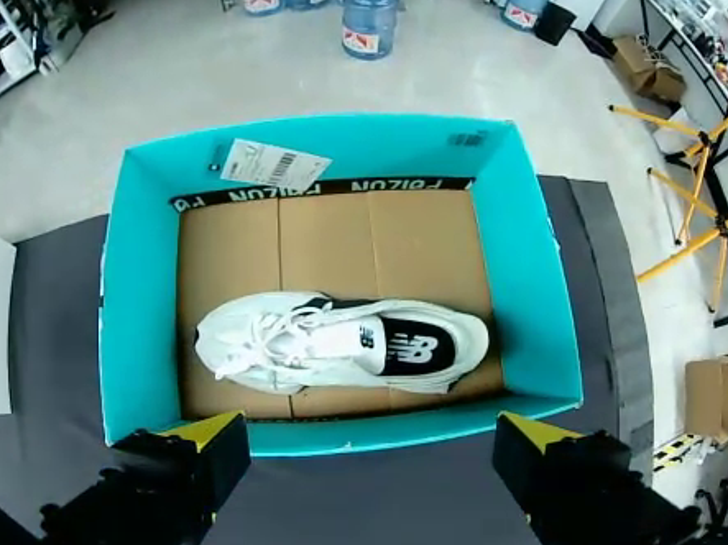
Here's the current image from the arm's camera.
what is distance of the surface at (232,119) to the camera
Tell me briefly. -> 1399 mm or so.
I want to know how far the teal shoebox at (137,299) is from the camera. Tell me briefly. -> Looks like 293 mm.
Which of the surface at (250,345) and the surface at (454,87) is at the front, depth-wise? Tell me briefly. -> the surface at (250,345)
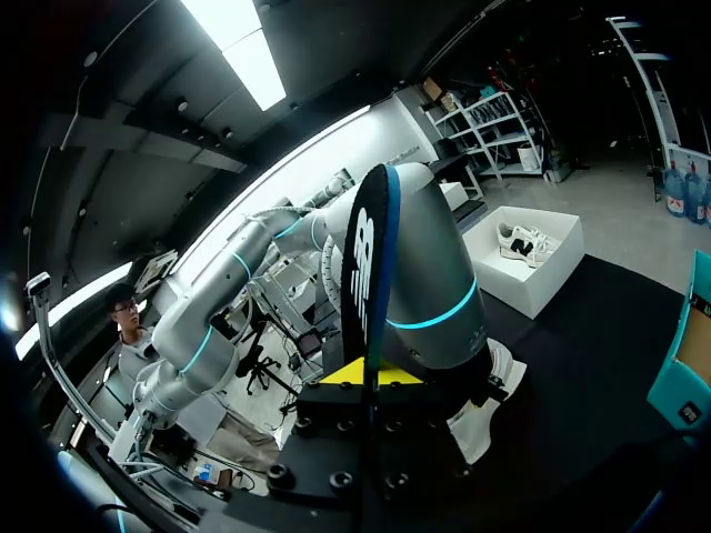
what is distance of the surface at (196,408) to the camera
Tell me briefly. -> 810 mm or so.
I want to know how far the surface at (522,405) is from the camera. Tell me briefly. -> Looks like 354 mm.
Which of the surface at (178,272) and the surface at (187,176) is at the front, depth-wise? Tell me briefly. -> the surface at (187,176)
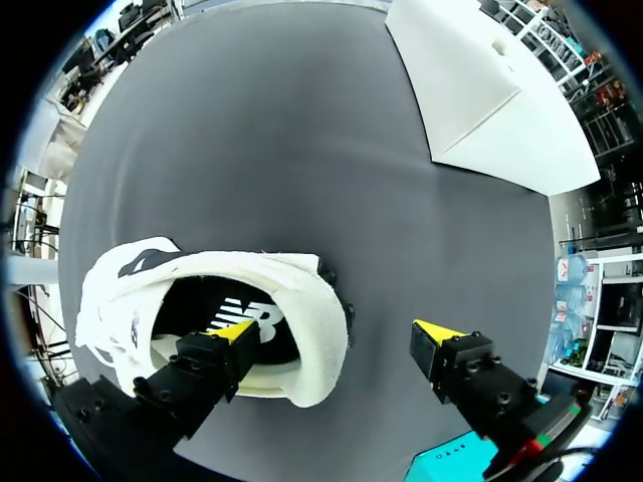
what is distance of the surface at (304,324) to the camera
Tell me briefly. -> 81 mm or so.
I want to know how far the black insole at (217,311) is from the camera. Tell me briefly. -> Looks like 128 mm.
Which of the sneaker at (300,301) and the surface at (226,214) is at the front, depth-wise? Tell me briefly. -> the sneaker at (300,301)
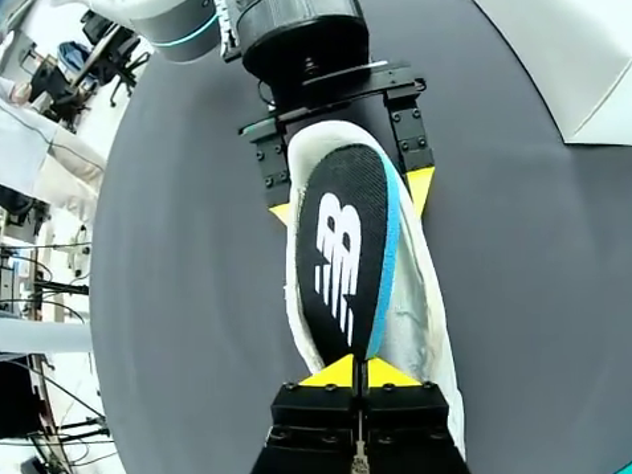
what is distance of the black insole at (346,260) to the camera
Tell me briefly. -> 111 mm or so.
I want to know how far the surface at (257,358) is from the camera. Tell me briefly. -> Looks like 231 mm.
